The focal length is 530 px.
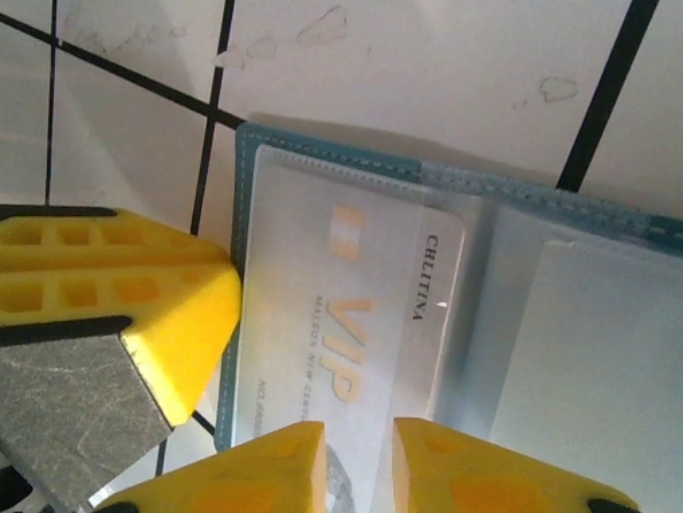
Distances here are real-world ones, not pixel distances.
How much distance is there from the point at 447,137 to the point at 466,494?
0.222 ft

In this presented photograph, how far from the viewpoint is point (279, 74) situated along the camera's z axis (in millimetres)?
133

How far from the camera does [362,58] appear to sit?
11.7 centimetres

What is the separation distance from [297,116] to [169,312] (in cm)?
5.6

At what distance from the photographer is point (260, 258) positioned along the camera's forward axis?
137 millimetres

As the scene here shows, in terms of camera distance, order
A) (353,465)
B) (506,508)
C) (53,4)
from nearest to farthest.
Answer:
(506,508) < (353,465) < (53,4)

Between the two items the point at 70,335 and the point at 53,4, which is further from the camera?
the point at 53,4

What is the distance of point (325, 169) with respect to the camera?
0.121m

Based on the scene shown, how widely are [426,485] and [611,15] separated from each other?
78 millimetres

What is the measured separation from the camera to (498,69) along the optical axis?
9.9cm

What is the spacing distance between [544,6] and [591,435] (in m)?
0.075

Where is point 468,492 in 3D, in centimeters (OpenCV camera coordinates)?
(1.6, 3.0, 6.8)

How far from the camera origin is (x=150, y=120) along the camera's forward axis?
0.171 m

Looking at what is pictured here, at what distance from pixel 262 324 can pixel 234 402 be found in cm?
3.3

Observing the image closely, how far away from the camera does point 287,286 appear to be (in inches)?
5.17

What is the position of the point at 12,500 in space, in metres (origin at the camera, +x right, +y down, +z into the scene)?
(-0.082, 0.061, 0.132)

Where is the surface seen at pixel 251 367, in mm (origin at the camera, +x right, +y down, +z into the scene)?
(-25, 30, 146)

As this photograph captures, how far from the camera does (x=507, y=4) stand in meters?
0.095

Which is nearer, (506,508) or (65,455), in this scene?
(506,508)

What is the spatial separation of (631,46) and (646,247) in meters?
0.033

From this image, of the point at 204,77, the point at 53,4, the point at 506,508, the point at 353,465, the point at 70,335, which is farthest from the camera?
the point at 53,4

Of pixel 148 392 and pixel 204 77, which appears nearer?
pixel 148 392

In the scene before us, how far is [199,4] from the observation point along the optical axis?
0.148m
